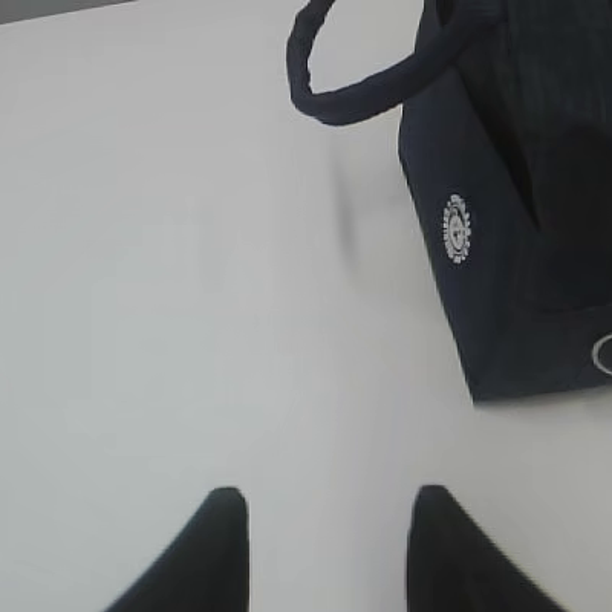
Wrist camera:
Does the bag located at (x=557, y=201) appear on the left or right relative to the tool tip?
Right, judging by the image.
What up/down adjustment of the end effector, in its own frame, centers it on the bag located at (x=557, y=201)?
Move the gripper 2.2 cm up.
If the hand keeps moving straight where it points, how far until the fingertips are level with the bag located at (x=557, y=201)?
Looks like 19.6 cm.
